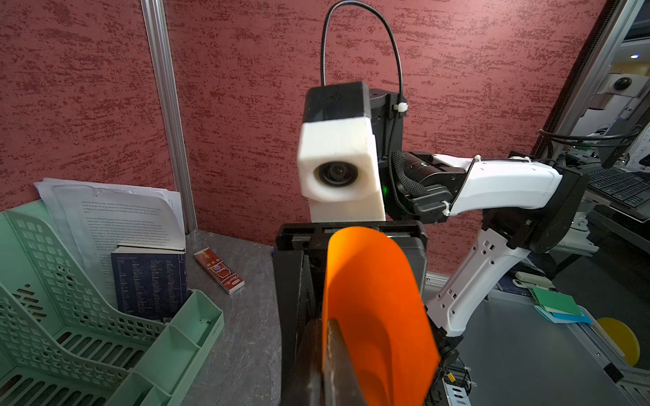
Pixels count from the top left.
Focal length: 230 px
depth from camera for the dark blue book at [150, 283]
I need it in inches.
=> ~18.5 in
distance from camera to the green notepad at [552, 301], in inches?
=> ~27.6 in
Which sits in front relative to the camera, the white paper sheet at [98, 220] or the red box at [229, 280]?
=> the white paper sheet
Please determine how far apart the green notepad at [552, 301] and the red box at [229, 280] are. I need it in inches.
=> ~38.3 in
